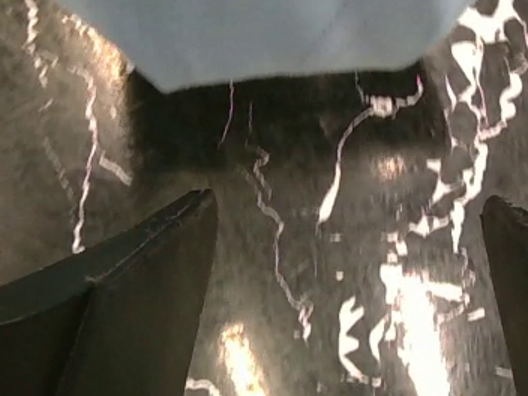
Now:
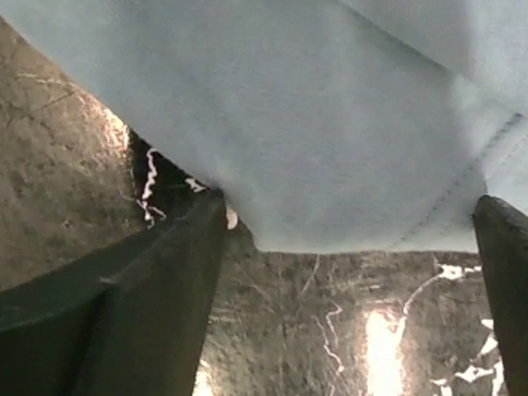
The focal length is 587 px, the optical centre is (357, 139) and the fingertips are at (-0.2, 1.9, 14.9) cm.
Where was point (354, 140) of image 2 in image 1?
out of view
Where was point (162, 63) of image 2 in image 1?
out of view
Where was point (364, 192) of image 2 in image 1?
[258, 6]
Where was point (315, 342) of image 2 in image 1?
[248, 198]
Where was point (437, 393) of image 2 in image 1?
[392, 251]
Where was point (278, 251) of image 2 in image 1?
[181, 88]
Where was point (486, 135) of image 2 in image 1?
out of view
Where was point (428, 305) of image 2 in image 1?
[363, 147]
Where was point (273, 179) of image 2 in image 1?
out of view
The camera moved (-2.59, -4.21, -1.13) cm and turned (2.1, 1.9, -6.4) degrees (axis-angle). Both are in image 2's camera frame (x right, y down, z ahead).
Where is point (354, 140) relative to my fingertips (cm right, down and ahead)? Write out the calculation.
Same point in image 1: out of view, so can't triangulate
Depth ≈ 14.5 cm
Right of the camera = (x - centre x) * depth / focal length = (354 - 357) * 14.5 / 587 = -0.1 cm
Down from the camera = (y - centre y) * depth / focal length = (140 - 139) * 14.5 / 587 = 0.0 cm
Offset = (right, down, depth) - fingertips = (-0.1, 0.0, 14.5) - (-0.2, 1.9, 14.9) = (0.1, -1.9, -0.4) cm
Between the fingers? maybe
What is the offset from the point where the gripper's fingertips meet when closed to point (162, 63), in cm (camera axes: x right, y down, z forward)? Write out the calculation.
Same point in image 1: out of view, so can't triangulate
Depth ≈ 13.3 cm
Right of the camera = (x - centre x) * depth / focal length = (162 - 357) * 13.3 / 587 = -4.4 cm
Down from the camera = (y - centre y) * depth / focal length = (63 - 139) * 13.3 / 587 = -1.7 cm
Offset = (right, down, depth) - fingertips = (-4.4, -1.7, 13.3) - (-0.2, 1.9, 14.9) = (-4.2, -3.6, -1.6) cm
Between the fingers? no
